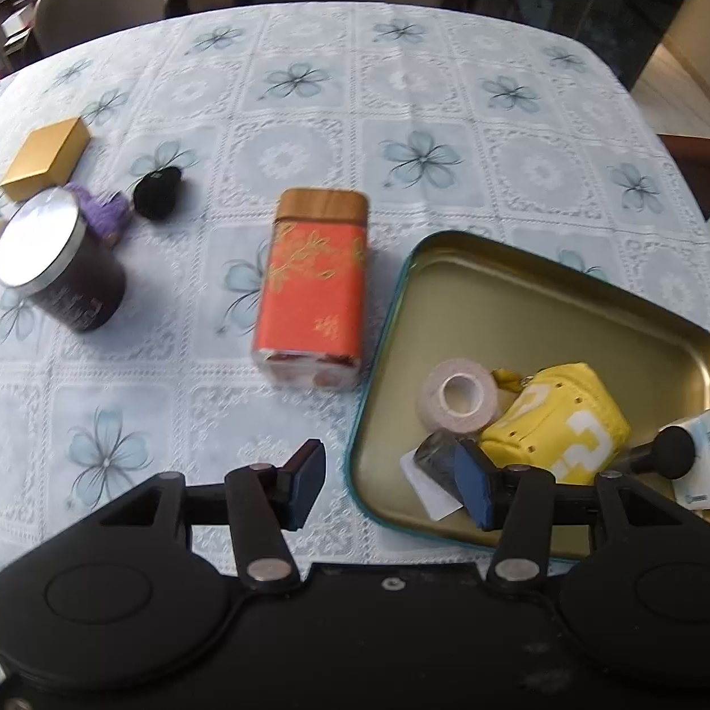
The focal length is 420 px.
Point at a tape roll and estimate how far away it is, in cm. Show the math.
Pixel: (459, 396)
Endpoints: (419, 396), (499, 396)
Apparent size = 499 - 419 = 80 px
Real size: about 5.2 cm
Depth = focal length * real size / apparent size = 420 * 5.2 / 80 = 27.3 cm
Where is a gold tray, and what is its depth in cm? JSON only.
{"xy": [550, 309], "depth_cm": 31.6}
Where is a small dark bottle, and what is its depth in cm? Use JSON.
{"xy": [438, 461], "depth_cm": 24.5}
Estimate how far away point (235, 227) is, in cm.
31.5
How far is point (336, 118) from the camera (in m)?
0.370
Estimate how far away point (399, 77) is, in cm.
40.5
